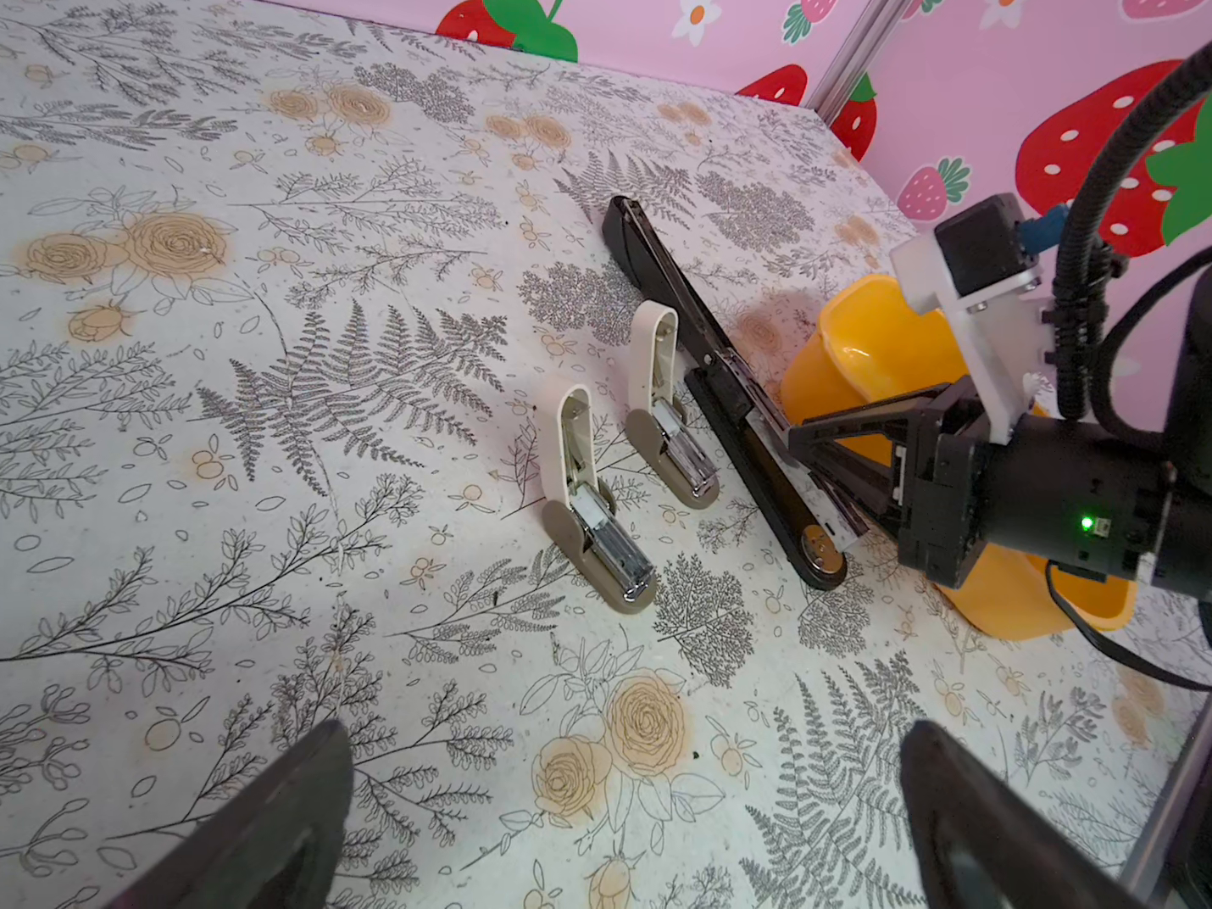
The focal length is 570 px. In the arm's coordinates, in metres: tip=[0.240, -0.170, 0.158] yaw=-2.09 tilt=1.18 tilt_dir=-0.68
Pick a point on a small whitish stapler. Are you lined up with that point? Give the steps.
Small whitish stapler: at (578, 515)
Spot straight below the gripper: (471, 846)
Offset right in the picture ≈ 0.026 m
Offset up in the picture ≈ 0.118 m
Picture right, in the arm's axes = (cos(yaw), sin(yaw)) = (cos(-2.09), sin(-2.09)) = (-0.496, -0.868)
Picture up, in the arm's axes = (-sin(yaw), cos(yaw)) = (0.868, -0.496)
Move = offset right * picture right + offset up * picture up = 0.026 * (-0.496, -0.868) + 0.118 * (0.868, -0.496) = (0.090, -0.081) m
Target = tip + move = (0.240, -0.170) + (0.090, -0.081) = (0.330, -0.251) m
Length of the move = sqrt(0.090^2 + (-0.081)^2) = 0.121 m
Lined up (within 0.02 m)? 0.121 >= 0.02, so no
